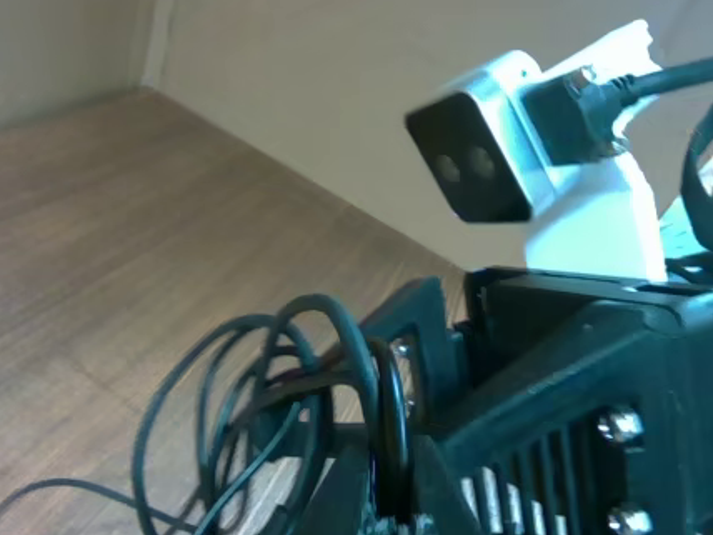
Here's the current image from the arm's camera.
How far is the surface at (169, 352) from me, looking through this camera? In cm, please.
~54.6 cm
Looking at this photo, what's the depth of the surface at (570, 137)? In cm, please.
~13.7 cm
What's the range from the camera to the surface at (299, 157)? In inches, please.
~34.8 in
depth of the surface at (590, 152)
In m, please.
~0.136 m
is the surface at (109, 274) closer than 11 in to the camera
No
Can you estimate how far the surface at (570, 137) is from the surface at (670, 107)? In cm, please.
~63.7 cm
